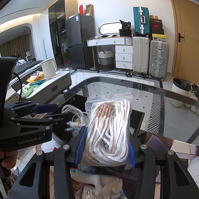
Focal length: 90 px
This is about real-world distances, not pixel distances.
Query: distance from pixel [81, 73] to pixel [58, 47]? A rough figure will do.
Result: about 1.3m
Query: how far away is pixel [105, 100] from pixel [100, 61]
A rough figure will do.
Result: about 2.0m
Query: Is pixel [59, 55] nearer the camera than pixel [100, 61], or is it the reverse?
Result: pixel [100, 61]
Query: Judge whether pixel [105, 100] lies more than 0.2m away from the camera. (yes/no)
Result: no
Query: For pixel [66, 87] and pixel [81, 73], which is farther from the camera?
Result: pixel [81, 73]
Query: I need to know which is nearer the camera, pixel [76, 28] or pixel [58, 47].
Result: pixel [76, 28]
Query: Estimate the distance that separates pixel [76, 28] and pixel [59, 55]. A rough figure will do.
Result: about 1.1m
